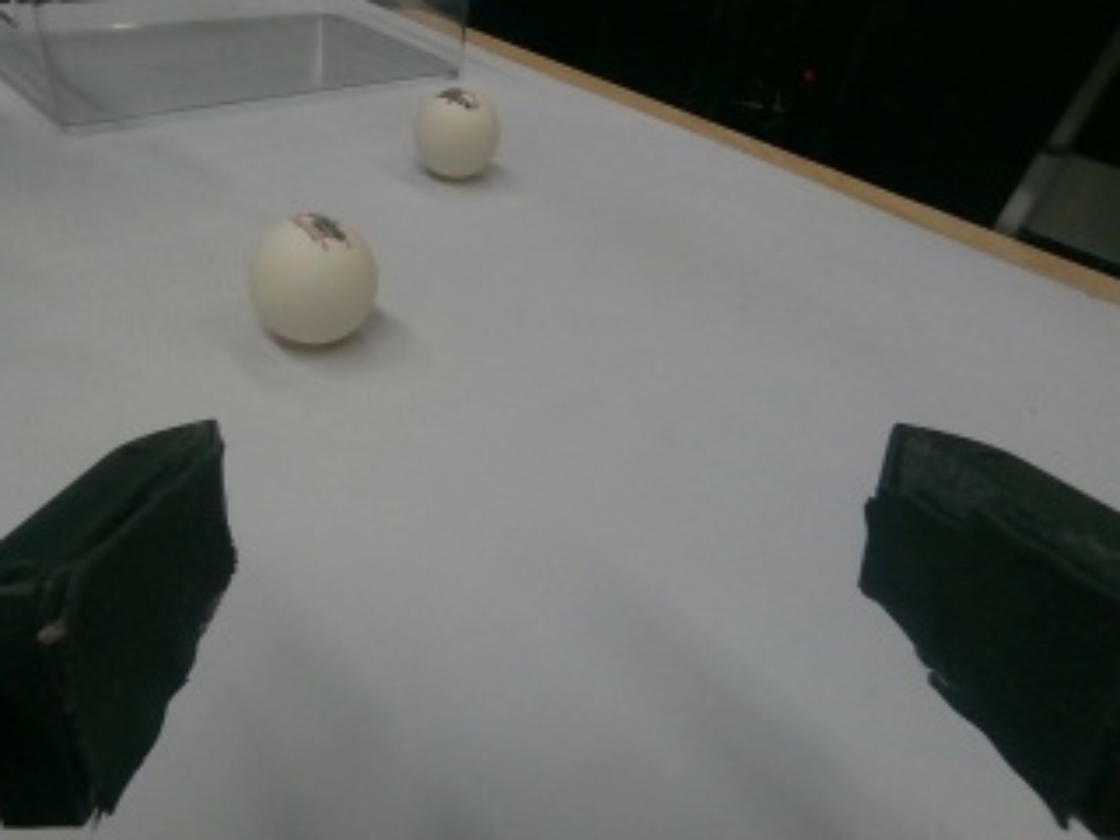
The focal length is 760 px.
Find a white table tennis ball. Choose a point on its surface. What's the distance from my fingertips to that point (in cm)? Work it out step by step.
Where the fingertips would meet: pixel (527, 463), depth ≈ 11.2 cm
White table tennis ball: pixel (313, 278), depth ≈ 22.2 cm
Forward = object depth − fingertip depth = 22.2 − 11.2 = 11.0 cm
Right of the fingertips ≈ -5.4 cm
Down from the fingertips ≈ -4.8 cm
Straight-line distance = √(forward² + right² + down²) = √(11.0² + (-5.4)² + (-4.8)²) = 13.2 cm
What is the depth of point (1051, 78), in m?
1.086
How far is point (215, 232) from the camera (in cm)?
29.8
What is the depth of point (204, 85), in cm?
40.1
